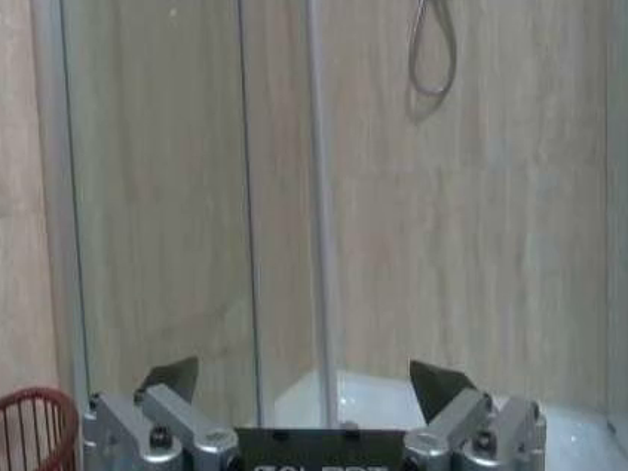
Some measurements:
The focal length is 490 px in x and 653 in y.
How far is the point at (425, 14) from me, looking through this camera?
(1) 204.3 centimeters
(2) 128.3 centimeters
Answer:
2
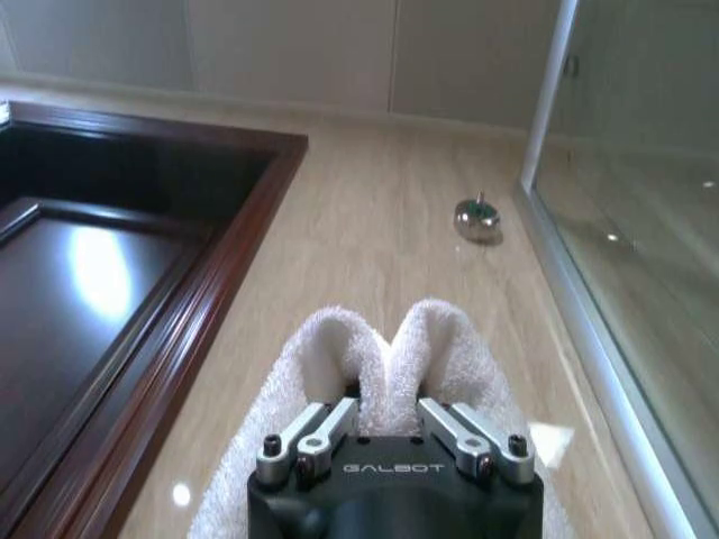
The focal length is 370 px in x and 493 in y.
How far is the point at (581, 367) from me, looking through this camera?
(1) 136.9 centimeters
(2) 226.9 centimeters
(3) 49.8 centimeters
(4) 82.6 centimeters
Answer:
3
